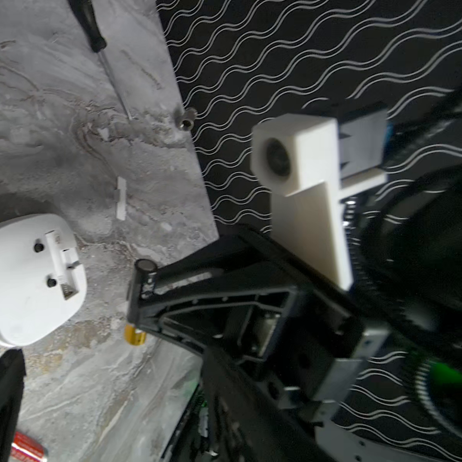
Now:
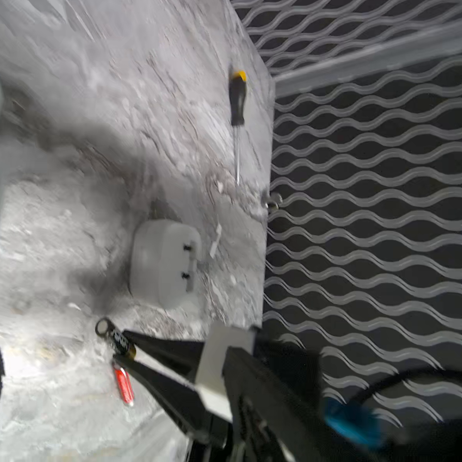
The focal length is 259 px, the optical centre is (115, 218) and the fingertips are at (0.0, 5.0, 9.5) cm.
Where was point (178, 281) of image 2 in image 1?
[45, 292]
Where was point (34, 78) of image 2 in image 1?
out of view
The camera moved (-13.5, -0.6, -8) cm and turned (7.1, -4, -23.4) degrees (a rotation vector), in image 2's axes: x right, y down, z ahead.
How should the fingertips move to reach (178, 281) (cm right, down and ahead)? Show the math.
Match in image 1: (45, 292)
Lens distortion: small
Without the rotation = (45, 292) rotated by (-7.1, 4, 23.4) degrees = (31, 294)
Shift in x = 31 − 178 = -147 px
Pixels from centre = 31 − 115 = -84 px
Depth = (focal length × move right − pixels from centre × move ahead) ÷ shift = (259 × (-13.5) − (-84) × (-8)) ÷ (-147) = (-3496.5 − 672) ÷ (-147) = -4168.5 ÷ (-147) = 28.4 cm
Right of the camera ≈ 6.9 cm
Down from the camera ≈ 6.4 cm
Offset = (right, down, depth) − fingertips = (6.9, 6.4, 28.4) − (0.0, 5.0, 9.5) = (6.9, 1.4, 18.9) cm
Would the fingertips close on that exact spot? no
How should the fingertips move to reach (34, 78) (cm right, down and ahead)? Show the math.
Match in image 1: out of view, so can't triangulate
Depth ≈ 20.0 cm
Right of the camera ≈ -6.2 cm
Down from the camera ≈ -10.1 cm
Offset = (right, down, depth) − fingertips = (-6.2, -10.1, 20.0) − (0.0, 5.0, 9.5) = (-6.2, -15.1, 10.5) cm
Would the fingertips close on that exact spot? no
